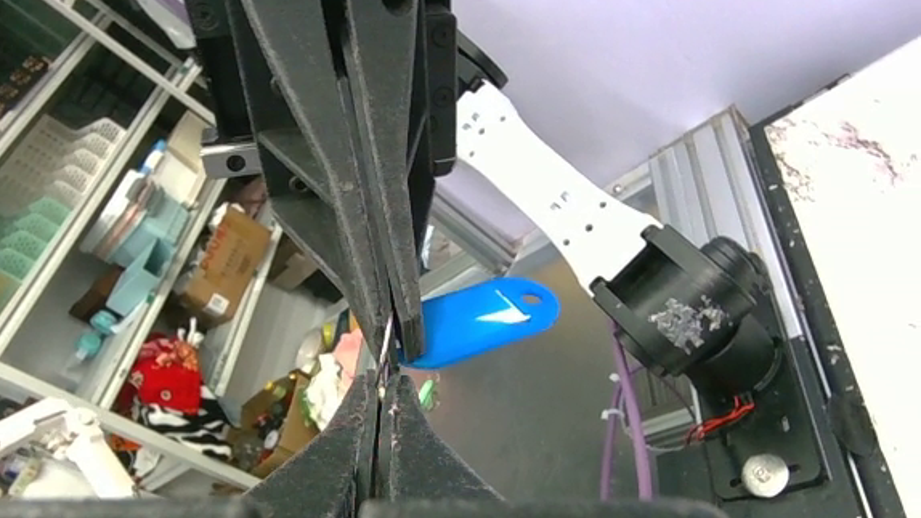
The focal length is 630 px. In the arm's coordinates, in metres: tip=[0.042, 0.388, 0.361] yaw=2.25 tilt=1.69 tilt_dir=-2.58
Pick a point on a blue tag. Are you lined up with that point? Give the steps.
Blue tag: at (475, 324)
Where the gripper would land, going straight down: below the image
Gap right in the image ≈ 0.023 m
Gap up in the image ≈ 0.010 m
Image right, in the arm's axes = (cos(yaw), sin(yaw)) = (cos(2.25), sin(2.25)) = (-0.628, 0.778)
Image up, in the arm's axes = (-sin(yaw), cos(yaw)) = (-0.778, -0.628)
Move = gap right × image right + gap up × image up = 0.023 × (-0.628, 0.778) + 0.010 × (-0.778, -0.628) = (-0.022, 0.012) m
Goal = tip + move = (0.042, 0.388) + (-0.022, 0.012) = (0.020, 0.400) m
Length of the move = √((-0.022)² + 0.012²) = 0.025 m
Lined up (within 0.02 m)? 0.025 ≥ 0.02, so no
